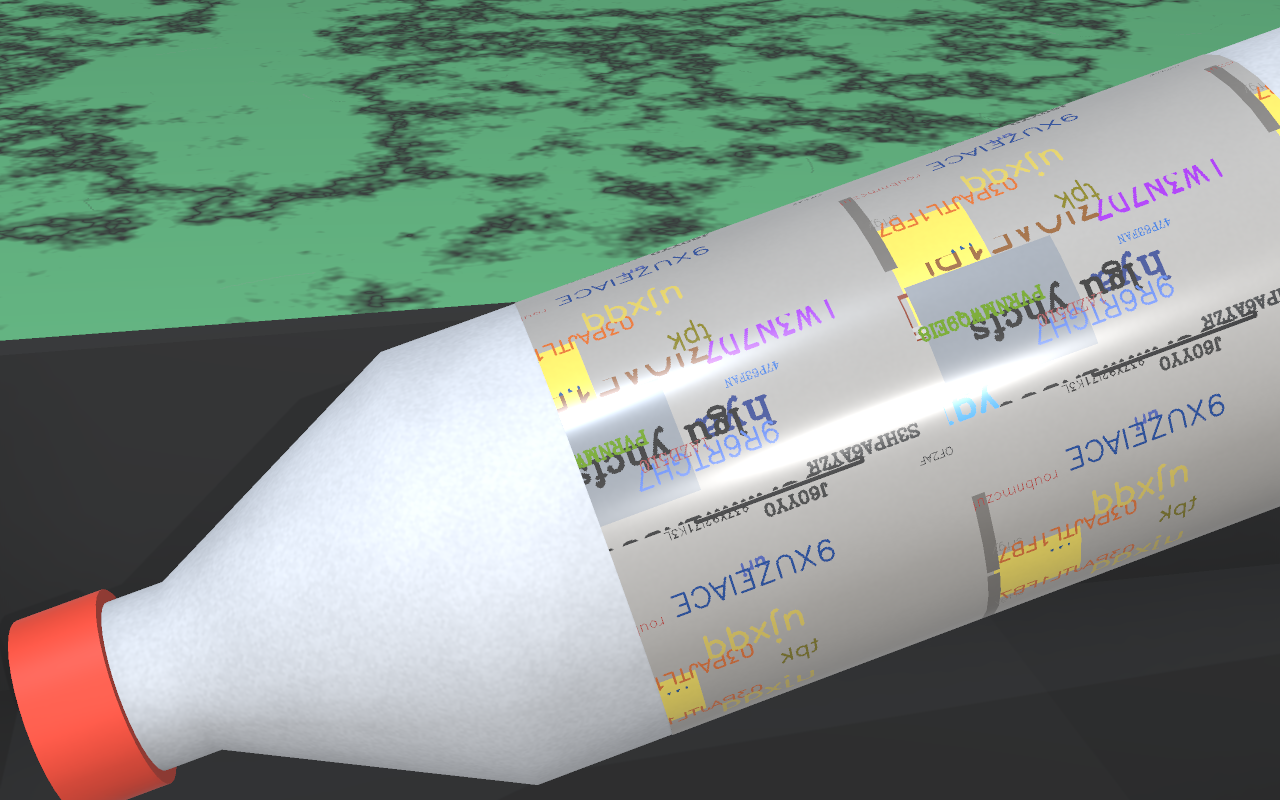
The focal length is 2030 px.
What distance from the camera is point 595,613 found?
268mm

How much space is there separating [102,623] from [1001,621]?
20.8cm

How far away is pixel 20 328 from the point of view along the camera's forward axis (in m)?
0.617

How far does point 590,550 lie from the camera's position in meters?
0.266

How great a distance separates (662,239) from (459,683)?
0.426 meters

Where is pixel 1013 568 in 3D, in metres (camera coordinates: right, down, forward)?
(0.052, 0.023, 0.281)

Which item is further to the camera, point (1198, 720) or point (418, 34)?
point (418, 34)

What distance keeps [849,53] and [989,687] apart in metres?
0.577

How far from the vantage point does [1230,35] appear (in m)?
0.955

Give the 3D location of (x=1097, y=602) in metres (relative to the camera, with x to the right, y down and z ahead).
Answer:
(0.098, 0.043, 0.435)

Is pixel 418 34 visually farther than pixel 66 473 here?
Yes

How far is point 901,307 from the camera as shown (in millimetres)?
272

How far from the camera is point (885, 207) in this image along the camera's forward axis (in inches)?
11.16

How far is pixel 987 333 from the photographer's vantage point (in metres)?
0.270

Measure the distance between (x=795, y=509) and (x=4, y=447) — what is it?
0.189 meters

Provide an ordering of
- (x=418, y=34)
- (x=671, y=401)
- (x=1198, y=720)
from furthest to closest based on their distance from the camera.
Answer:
1. (x=418, y=34)
2. (x=1198, y=720)
3. (x=671, y=401)

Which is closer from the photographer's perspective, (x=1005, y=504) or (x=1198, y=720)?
(x=1005, y=504)

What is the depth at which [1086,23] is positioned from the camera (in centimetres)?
98.6

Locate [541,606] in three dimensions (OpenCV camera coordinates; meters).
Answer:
(-0.013, 0.027, 0.266)

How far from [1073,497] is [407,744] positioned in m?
0.097

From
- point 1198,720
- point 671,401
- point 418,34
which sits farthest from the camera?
point 418,34

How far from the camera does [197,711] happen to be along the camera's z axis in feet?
0.933

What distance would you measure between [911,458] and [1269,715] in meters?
0.158
